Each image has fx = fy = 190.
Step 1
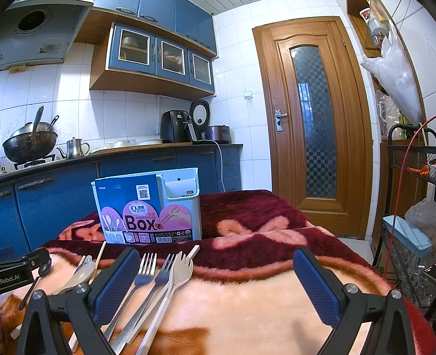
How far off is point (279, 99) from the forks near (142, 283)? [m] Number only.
1.5
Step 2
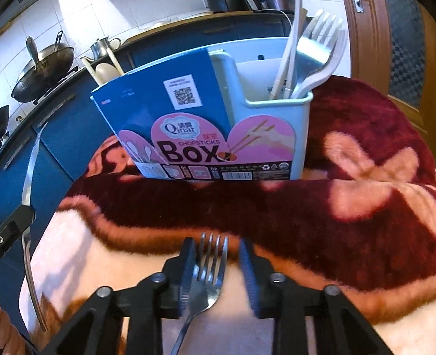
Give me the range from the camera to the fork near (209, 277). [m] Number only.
0.1
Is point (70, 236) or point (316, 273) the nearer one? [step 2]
point (316, 273)
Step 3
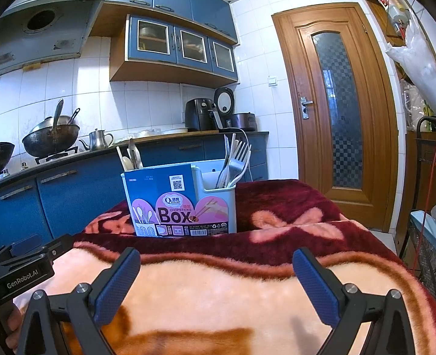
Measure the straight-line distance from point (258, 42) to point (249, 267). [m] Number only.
1.8
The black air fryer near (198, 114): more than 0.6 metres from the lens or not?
yes
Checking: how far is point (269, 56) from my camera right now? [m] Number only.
1.4
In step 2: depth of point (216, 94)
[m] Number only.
0.1
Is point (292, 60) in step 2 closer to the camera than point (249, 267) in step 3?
yes
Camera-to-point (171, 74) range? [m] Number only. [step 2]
0.1
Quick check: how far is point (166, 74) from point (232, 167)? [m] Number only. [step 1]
0.9
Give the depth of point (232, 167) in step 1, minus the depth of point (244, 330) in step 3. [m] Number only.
1.5
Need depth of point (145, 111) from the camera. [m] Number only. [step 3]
1.3
